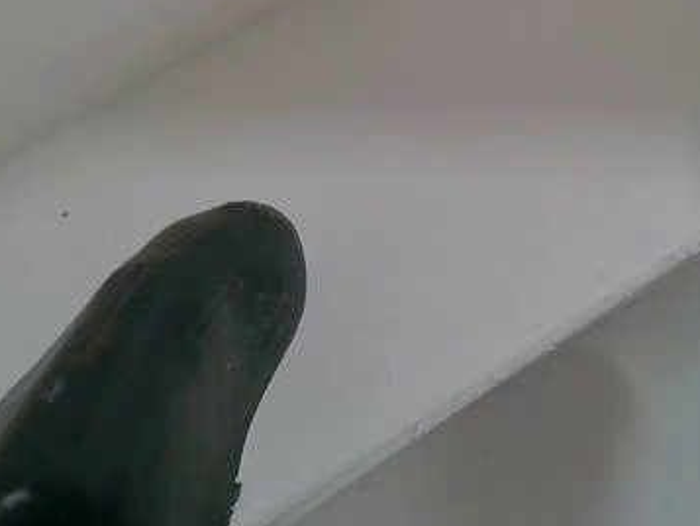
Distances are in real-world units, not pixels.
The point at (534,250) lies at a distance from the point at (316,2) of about 0.074 meters.
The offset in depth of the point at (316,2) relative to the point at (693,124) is 0.032 meters.
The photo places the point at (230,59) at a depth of 0.165 meters.
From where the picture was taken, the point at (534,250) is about 0.125 meters away.
